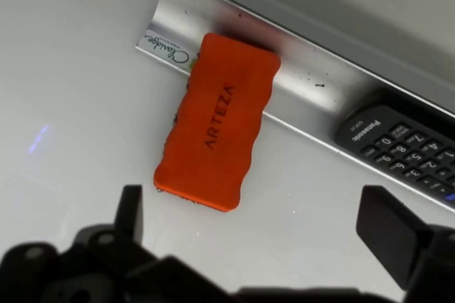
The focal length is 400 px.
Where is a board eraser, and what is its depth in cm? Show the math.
Position in the image: (206, 160)
Edges: (179, 109), (257, 135)
Size in the image = sqrt((257 - 179)^2 + (135 - 109)^2) = 82 px
Actual size ≈ 5.3 cm
Depth = focal length * actual size / size in the image = 400 * 5.3 / 82 = 25.9 cm
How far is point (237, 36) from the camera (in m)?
0.28
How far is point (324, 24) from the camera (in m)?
0.30
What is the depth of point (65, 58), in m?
0.30
